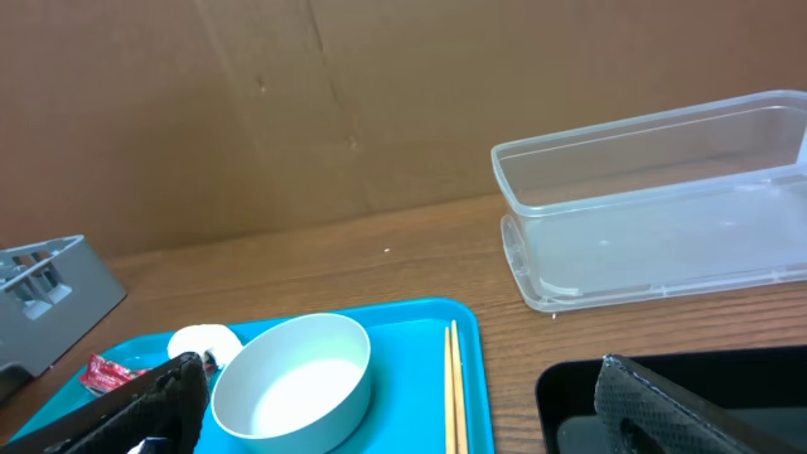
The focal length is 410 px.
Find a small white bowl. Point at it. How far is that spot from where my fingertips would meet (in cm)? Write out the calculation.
Where the fingertips would meet: pixel (399, 375), depth ~ 9.5 cm
Small white bowl: pixel (293, 386), depth ~ 34.7 cm
Forward = object depth - fingertip depth = 34.7 - 9.5 = 25.2 cm
Right of the fingertips ~ -9.1 cm
Down from the fingertips ~ 10.2 cm
Straight-line distance = sqrt(forward**2 + right**2 + down**2) = sqrt(25.2**2 + (-9.1)**2 + 10.2**2) = 28.7 cm
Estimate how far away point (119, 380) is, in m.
0.376
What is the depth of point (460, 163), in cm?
60.6
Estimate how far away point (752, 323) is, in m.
0.309
